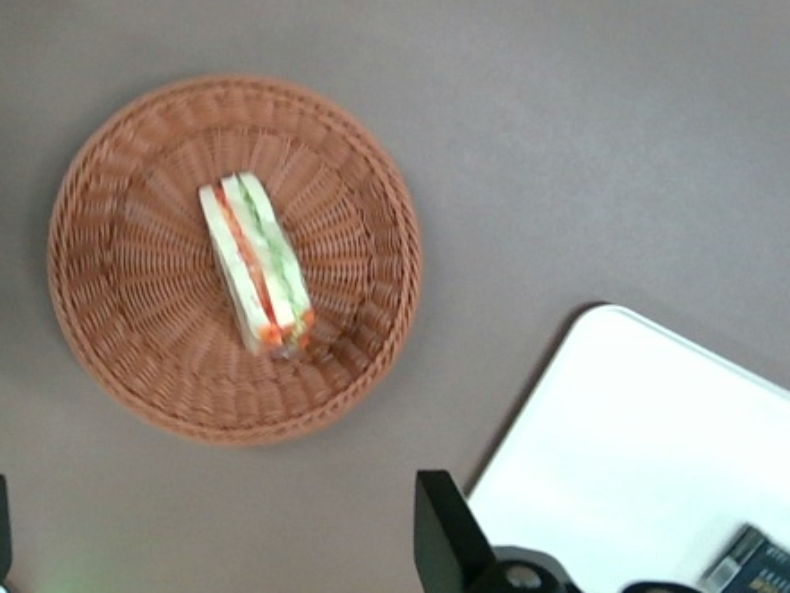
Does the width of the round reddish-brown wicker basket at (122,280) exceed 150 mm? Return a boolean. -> true
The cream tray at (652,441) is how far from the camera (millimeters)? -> 617 mm
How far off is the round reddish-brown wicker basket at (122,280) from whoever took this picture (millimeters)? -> 591 mm
